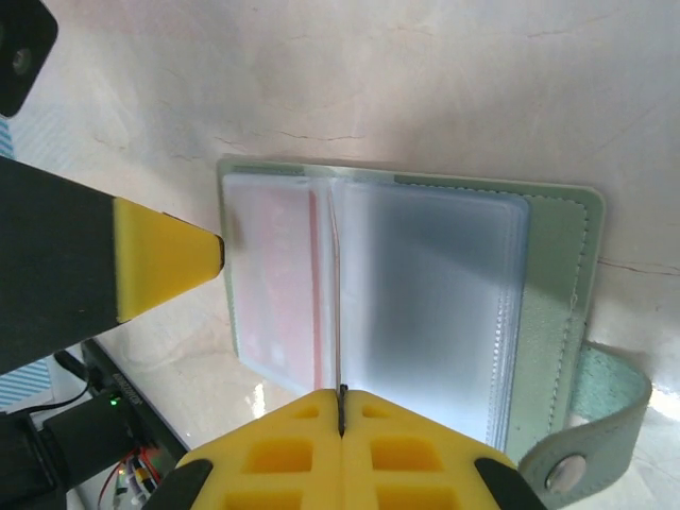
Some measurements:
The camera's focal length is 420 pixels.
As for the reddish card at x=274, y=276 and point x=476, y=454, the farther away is the reddish card at x=274, y=276.
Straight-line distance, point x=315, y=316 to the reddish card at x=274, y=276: 3 cm.
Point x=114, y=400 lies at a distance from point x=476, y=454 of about 40 cm.
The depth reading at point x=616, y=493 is 12 cm.
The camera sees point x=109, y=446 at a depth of 35 cm.
